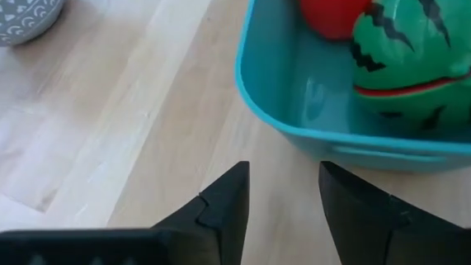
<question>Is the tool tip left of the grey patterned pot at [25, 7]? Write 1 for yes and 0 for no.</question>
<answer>0</answer>
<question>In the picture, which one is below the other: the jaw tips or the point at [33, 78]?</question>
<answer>the jaw tips</answer>
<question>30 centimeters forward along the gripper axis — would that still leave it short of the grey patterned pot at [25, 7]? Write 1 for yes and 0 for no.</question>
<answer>0</answer>
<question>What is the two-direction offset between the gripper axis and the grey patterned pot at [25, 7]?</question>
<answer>19.5 centimeters left; 7.3 centimeters up</answer>
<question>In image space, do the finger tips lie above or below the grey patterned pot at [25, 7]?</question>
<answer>below</answer>
